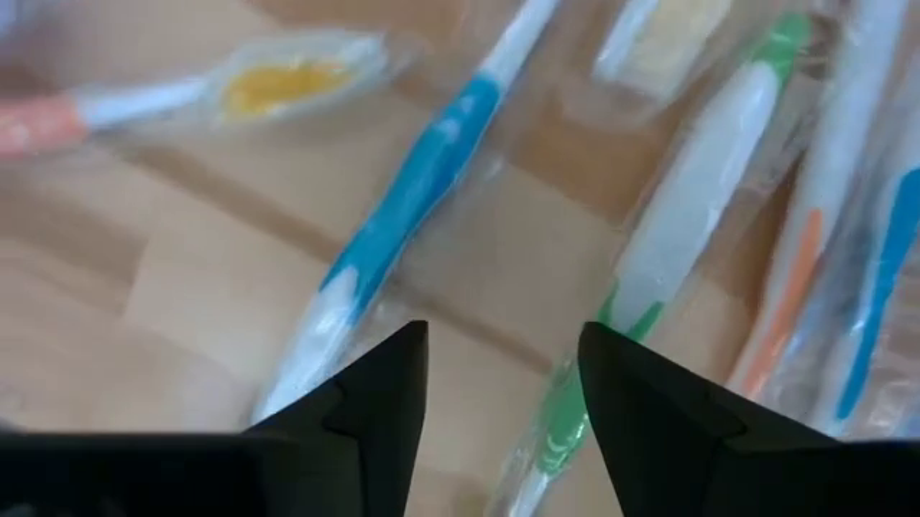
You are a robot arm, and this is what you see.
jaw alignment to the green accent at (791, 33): 5.0 centimeters right, then 6.5 centimeters up
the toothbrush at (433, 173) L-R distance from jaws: 1.6 centimeters left
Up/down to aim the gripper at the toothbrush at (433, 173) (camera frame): up
